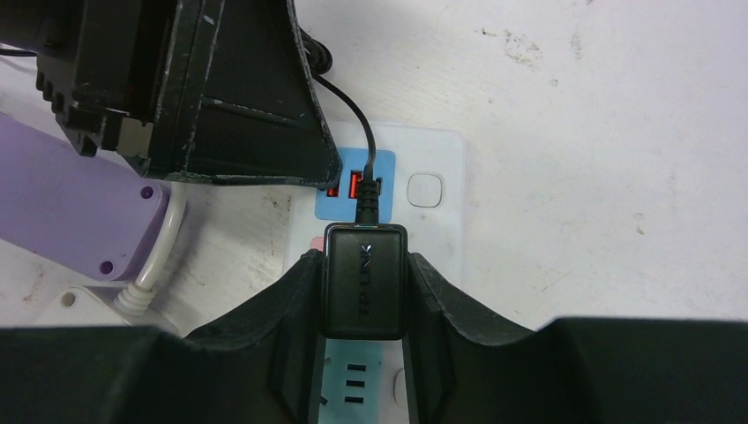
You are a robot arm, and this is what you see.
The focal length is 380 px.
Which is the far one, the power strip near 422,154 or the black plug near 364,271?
The power strip
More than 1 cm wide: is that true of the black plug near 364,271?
Yes
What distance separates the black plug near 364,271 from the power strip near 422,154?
73 mm
